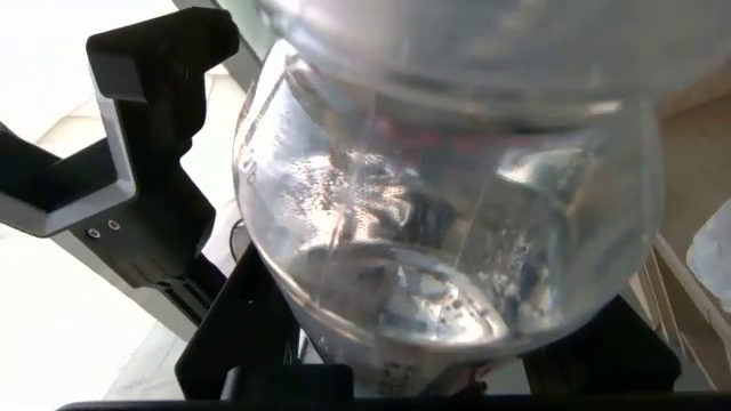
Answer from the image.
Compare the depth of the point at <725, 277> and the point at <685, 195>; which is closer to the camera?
The point at <725, 277>
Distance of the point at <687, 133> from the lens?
25.9 in
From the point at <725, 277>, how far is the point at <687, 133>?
17.0 in
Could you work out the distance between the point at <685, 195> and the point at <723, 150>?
4.2 in
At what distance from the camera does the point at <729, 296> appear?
13.5 in
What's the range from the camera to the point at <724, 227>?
15.1 in
